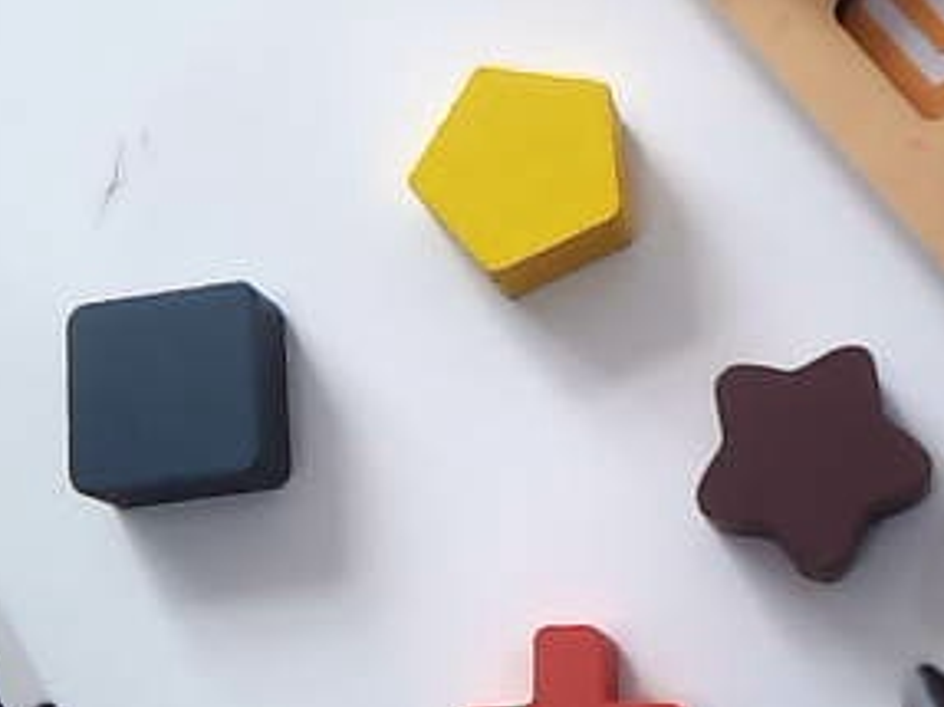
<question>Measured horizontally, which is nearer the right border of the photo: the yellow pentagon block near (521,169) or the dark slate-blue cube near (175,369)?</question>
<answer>the yellow pentagon block</answer>
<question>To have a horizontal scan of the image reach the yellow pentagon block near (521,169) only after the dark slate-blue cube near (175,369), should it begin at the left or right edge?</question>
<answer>left</answer>
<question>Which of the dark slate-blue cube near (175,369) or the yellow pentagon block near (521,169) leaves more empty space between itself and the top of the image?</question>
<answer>the dark slate-blue cube</answer>
